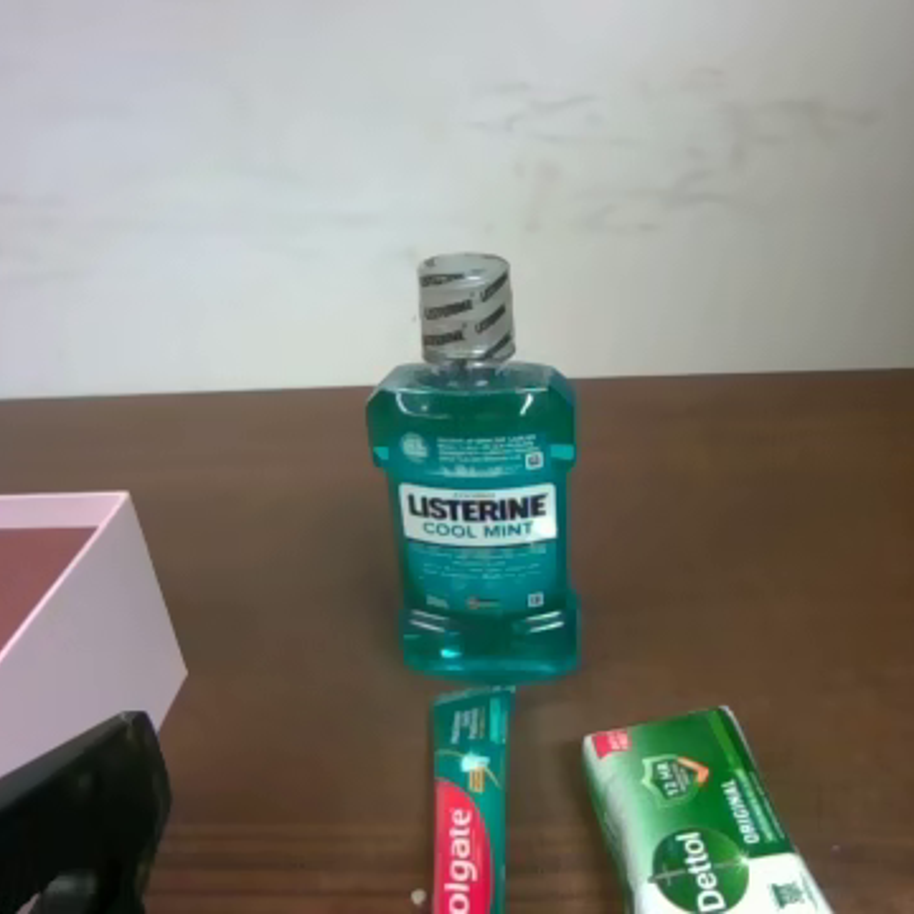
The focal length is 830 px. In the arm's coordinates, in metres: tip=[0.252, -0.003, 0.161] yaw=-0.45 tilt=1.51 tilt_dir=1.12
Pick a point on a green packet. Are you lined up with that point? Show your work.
Green packet: at (699, 841)
Going straight down, the gripper lands: below the image
Error right in the image ≈ 0.041 m
Error up in the image ≈ 0.100 m
Image right, in the arm's axes = (cos(yaw), sin(yaw)) = (cos(-0.45), sin(-0.45)) = (0.900, -0.435)
Image up, in the arm's axes = (-sin(yaw), cos(yaw)) = (0.435, 0.900)
Move = error right × image right + error up × image up = 0.041 × (0.900, -0.435) + 0.100 × (0.435, 0.900) = (0.080, 0.072) m
Goal = tip + move = (0.252, -0.003) + (0.080, 0.072) = (0.332, 0.069) m
Length of the move = √(0.080² + 0.072²) = 0.108 m
Lined up (within 0.02 m)? 0.108 ≥ 0.02, so no
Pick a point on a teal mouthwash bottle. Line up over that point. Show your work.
Teal mouthwash bottle: at (473, 415)
Going straight down, the gripper lands: below the image
Error right in the image ≈ -0.033 m
Error up in the image ≈ 0.203 m
Image right, in the arm's axes = (cos(yaw), sin(yaw)) = (cos(-0.45), sin(-0.45)) = (0.900, -0.435)
Image up, in the arm's axes = (-sin(yaw), cos(yaw)) = (0.435, 0.900)
Move = error right × image right + error up × image up = -0.033 × (0.900, -0.435) + 0.203 × (0.435, 0.900) = (0.059, 0.197) m
Goal = tip + move = (0.252, -0.003) + (0.059, 0.197) = (0.311, 0.194) m
Length of the move = √(0.059² + 0.197²) = 0.206 m
Already lined up (within 0.02 m)? 0.206 ≥ 0.02, so no
